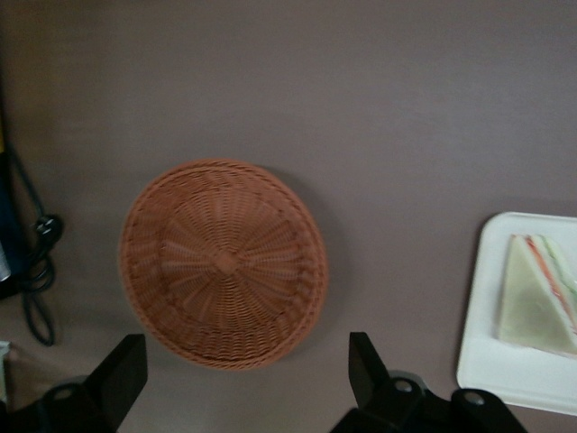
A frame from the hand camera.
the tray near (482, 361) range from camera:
48.3 centimetres
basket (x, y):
(224, 262)
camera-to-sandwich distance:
45.8 centimetres
